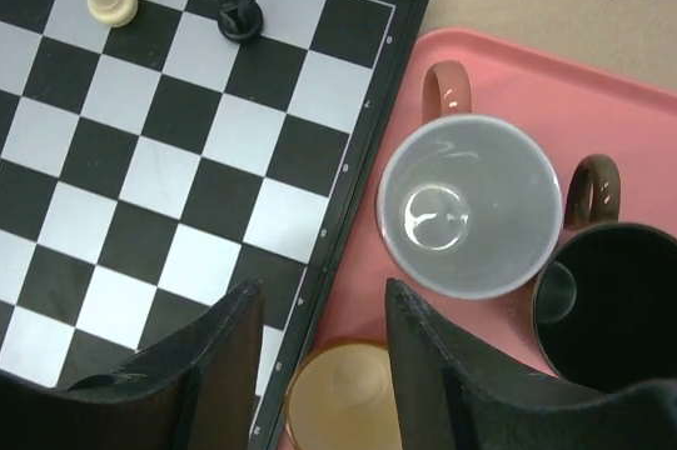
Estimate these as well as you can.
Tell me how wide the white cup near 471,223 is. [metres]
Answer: Around 0.067 m
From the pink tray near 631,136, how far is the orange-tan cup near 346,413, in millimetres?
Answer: Around 208 mm
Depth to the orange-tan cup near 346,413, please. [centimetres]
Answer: Around 21.6 cm
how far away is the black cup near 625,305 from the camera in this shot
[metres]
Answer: Around 0.220 m
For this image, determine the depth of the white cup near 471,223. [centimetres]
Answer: Around 25.1 cm
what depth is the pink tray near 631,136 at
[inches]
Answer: Around 10.3 in
